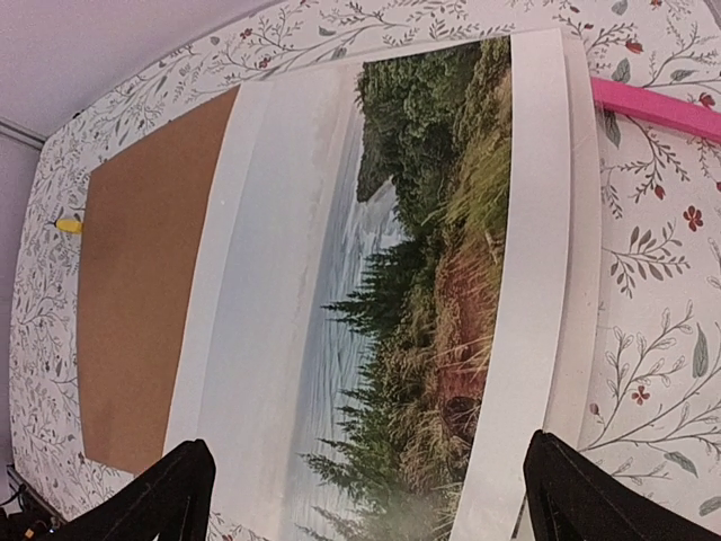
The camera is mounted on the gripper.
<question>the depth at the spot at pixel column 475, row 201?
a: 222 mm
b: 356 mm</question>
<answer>a</answer>
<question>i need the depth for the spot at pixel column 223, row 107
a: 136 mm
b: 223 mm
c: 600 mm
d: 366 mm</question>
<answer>d</answer>
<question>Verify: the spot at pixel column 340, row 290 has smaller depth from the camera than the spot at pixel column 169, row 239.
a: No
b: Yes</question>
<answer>b</answer>
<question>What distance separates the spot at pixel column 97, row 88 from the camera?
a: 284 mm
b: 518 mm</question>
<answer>b</answer>
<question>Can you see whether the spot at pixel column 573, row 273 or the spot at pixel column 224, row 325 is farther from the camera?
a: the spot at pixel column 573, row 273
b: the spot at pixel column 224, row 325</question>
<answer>b</answer>
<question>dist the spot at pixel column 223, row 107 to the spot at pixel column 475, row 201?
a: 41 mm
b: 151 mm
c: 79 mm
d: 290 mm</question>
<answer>d</answer>
